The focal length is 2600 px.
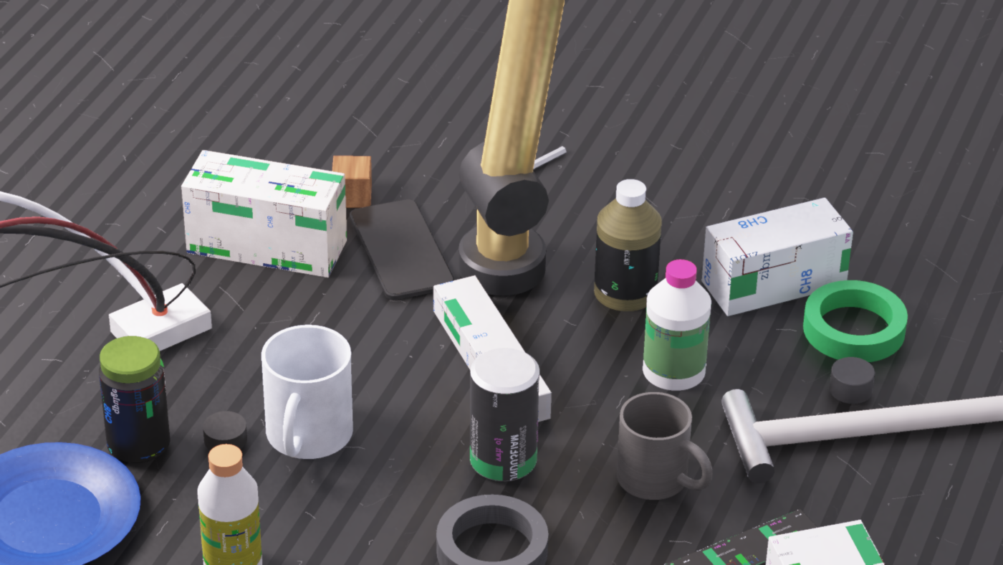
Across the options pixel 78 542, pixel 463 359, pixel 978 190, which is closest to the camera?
pixel 78 542

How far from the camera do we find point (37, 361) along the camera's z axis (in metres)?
2.675

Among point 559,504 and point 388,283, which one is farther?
point 388,283

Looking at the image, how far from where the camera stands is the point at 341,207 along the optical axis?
2.790m

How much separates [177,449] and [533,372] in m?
0.370

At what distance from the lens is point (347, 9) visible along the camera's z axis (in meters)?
3.195

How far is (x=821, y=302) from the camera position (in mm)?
2727

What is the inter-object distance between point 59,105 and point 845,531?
1144mm

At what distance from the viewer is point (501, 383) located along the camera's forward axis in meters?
2.472

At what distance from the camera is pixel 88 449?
2547 millimetres

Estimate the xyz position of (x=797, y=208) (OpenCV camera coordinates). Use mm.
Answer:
(315, -79, 2769)

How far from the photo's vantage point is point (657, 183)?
2.925 m

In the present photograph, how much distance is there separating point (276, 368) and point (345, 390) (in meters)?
0.083

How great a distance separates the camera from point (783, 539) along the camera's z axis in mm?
2357

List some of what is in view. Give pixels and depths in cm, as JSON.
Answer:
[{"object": "box", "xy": [265, 213], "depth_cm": 275.3}, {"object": "mug", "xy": [307, 391], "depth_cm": 251.0}]

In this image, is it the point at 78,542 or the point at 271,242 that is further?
the point at 271,242

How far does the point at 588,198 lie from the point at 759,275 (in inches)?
10.32

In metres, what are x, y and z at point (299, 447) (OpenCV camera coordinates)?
(-0.197, 0.160, 2.540)
